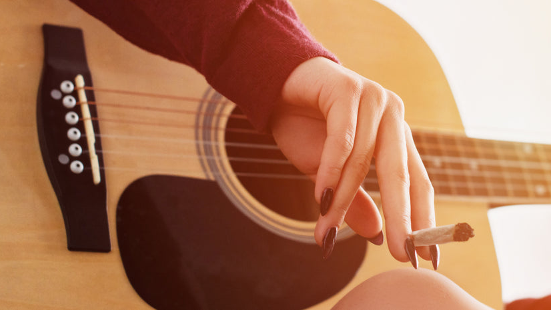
the guitar bridge at (73, 140) depth estimate	41.5 cm
camera proximity the point at (260, 65) vs the point at (111, 49)	the point at (260, 65)
the point at (5, 100) depth	41.0 cm
est. distance the point at (111, 49) to the guitar bridge at (73, 140)	7.5 cm
lens-to-point at (135, 217) distance	42.7 cm
3D distance between the point at (135, 217) and the point at (5, 100)	10.9 cm
